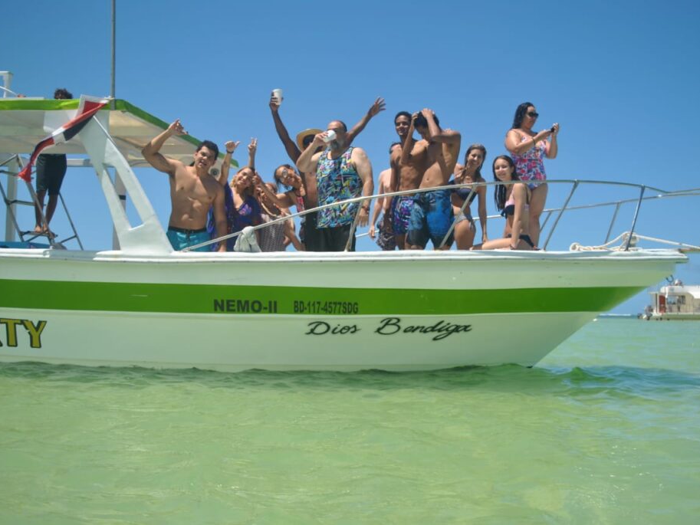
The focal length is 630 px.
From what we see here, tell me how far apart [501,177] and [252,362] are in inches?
111

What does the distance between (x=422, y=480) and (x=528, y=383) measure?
9.09 ft

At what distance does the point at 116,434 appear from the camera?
3.67 m

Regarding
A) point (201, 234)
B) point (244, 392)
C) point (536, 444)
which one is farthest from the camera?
point (201, 234)

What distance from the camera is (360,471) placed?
10.1ft

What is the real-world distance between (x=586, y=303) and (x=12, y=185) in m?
7.19

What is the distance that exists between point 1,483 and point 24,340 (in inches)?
136

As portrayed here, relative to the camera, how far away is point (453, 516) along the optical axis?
2.54 meters

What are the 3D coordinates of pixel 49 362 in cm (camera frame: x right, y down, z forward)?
(-280, 93, 596)

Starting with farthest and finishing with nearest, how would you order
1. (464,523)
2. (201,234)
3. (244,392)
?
(201,234) > (244,392) > (464,523)

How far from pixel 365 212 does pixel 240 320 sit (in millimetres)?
1504

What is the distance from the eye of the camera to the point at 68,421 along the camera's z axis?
3940 mm

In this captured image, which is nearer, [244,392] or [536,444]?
[536,444]

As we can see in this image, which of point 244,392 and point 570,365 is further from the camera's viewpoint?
point 570,365

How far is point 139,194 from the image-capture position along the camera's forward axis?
5.78 metres

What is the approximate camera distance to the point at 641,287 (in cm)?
565

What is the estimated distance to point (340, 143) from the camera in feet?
20.0

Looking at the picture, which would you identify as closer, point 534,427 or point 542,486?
point 542,486

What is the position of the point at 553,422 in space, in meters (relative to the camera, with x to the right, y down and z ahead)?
(1.32, 1.04, 4.10)

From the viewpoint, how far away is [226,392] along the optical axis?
5008mm

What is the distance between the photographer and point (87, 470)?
302 cm

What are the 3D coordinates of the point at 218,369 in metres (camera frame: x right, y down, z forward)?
(-1.20, 0.98, 5.86)

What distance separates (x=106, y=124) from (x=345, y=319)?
293 cm
